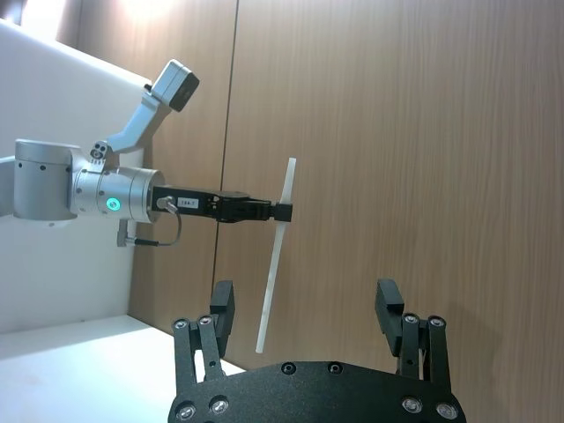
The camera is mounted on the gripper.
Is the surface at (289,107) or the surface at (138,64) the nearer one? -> surface at (289,107)
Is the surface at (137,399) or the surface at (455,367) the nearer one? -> surface at (455,367)
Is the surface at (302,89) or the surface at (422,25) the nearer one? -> surface at (422,25)
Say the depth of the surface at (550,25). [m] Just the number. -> 0.417
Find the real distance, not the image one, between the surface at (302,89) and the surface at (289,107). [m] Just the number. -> 0.042
